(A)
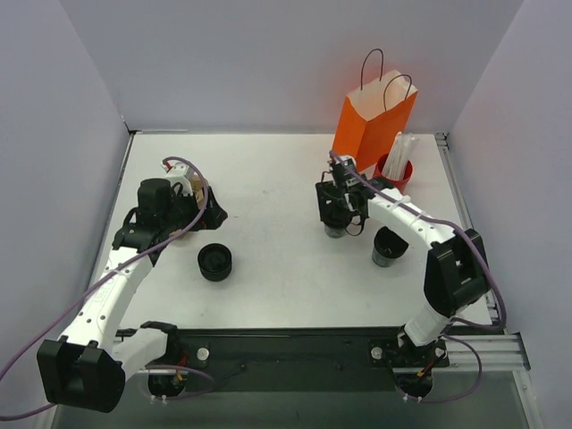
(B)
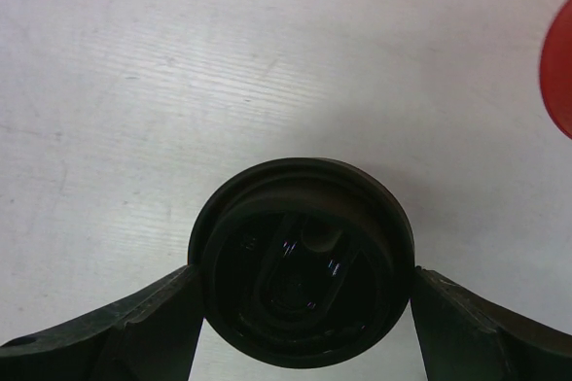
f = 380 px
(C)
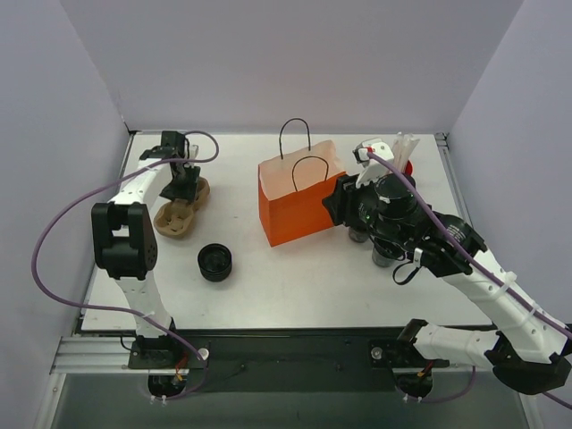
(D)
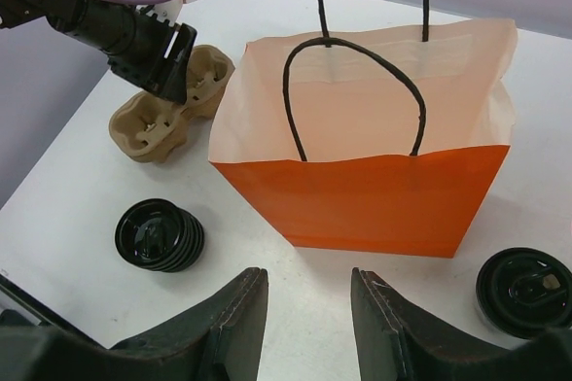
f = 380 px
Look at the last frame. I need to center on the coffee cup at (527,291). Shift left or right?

right

